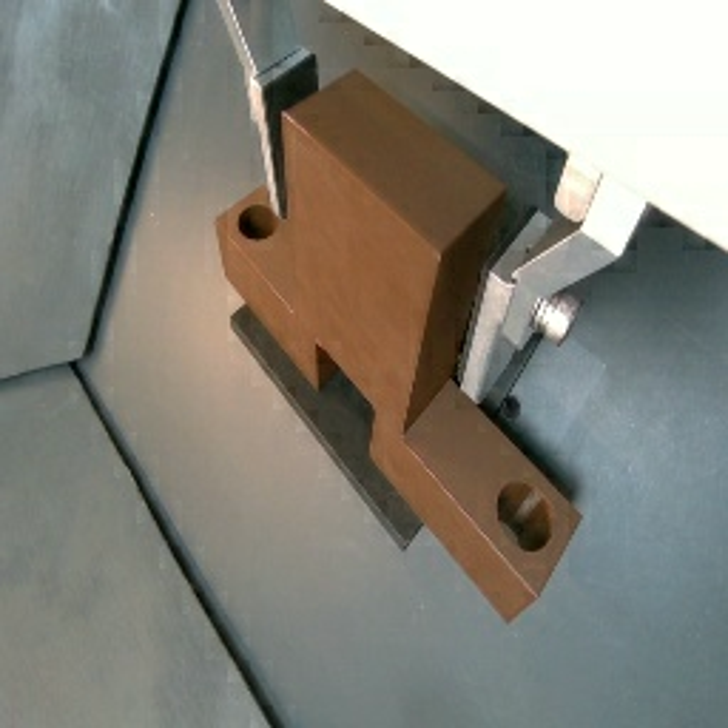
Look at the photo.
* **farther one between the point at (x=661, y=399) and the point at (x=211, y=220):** point at (x=211, y=220)
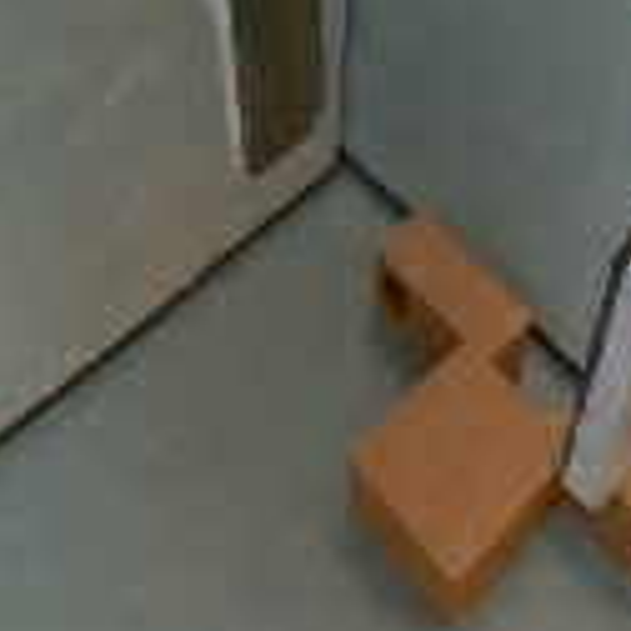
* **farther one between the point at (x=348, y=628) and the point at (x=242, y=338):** point at (x=242, y=338)
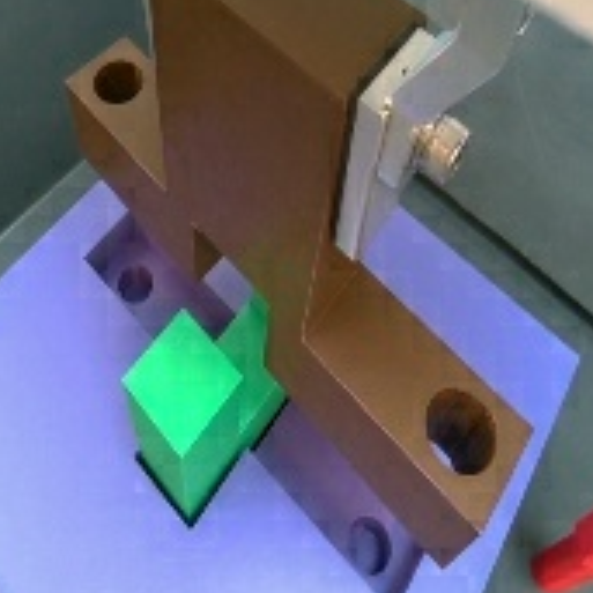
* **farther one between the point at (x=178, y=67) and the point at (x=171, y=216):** point at (x=171, y=216)
